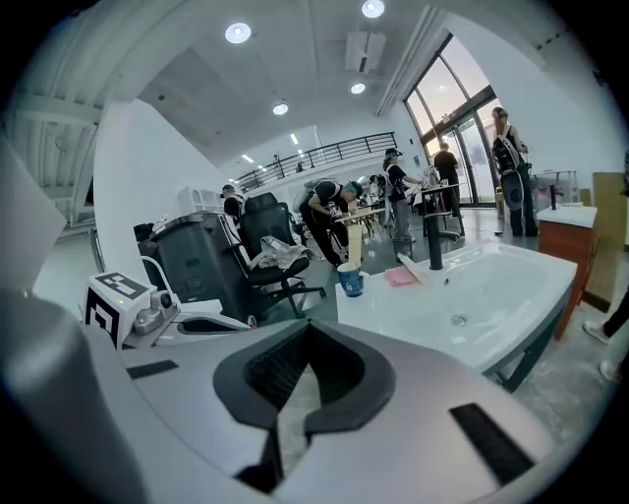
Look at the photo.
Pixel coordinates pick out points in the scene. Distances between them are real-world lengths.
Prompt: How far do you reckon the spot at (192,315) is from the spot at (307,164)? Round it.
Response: 625 centimeters

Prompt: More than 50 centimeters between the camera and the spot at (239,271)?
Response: yes

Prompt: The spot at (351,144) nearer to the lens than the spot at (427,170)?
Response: no

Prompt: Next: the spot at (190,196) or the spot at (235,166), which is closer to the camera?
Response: the spot at (190,196)

